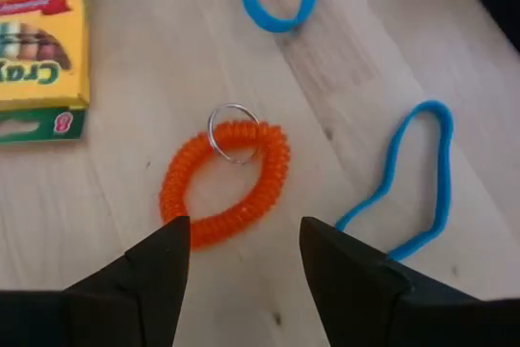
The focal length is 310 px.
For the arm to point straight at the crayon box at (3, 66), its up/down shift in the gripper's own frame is five centimetres up.
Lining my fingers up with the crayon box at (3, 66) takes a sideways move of ten centimetres to the left.
